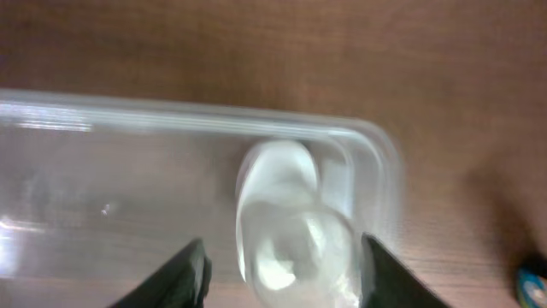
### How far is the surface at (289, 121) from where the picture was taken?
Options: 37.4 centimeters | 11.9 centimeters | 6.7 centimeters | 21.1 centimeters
21.1 centimeters

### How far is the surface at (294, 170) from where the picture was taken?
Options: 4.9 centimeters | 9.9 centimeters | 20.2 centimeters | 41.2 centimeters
20.2 centimeters

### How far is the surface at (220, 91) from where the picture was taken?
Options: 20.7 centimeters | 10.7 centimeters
20.7 centimeters

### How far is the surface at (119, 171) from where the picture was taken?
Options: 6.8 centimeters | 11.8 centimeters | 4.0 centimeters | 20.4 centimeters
20.4 centimeters

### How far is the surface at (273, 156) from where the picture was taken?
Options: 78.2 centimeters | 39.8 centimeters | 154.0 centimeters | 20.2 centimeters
20.2 centimeters

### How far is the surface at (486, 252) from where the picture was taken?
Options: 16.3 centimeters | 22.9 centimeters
22.9 centimeters

